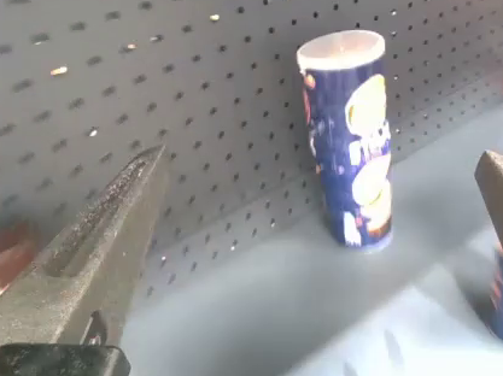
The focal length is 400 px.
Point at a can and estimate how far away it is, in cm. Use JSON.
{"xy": [341, 57], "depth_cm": 30.0}
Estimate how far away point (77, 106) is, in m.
0.291
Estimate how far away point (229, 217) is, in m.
0.413
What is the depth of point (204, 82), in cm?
34.4
